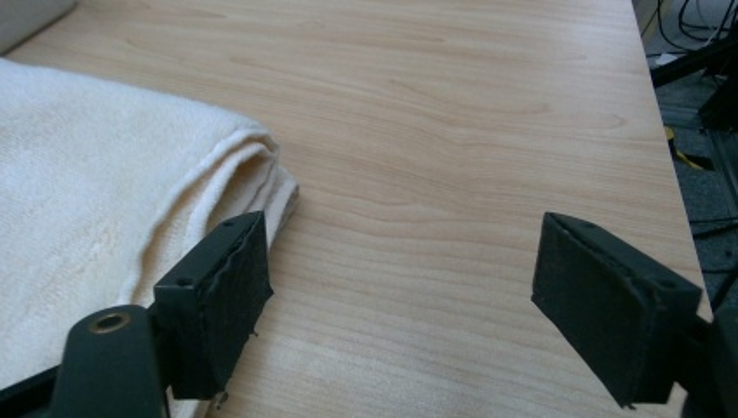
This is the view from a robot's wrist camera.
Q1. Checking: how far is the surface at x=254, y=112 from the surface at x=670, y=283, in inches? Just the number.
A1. 8.5

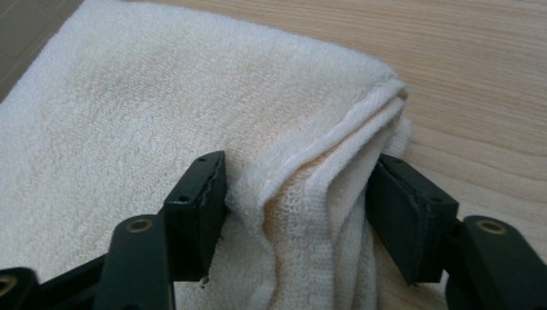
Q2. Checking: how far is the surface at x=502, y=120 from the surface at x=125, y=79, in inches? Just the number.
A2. 5.8

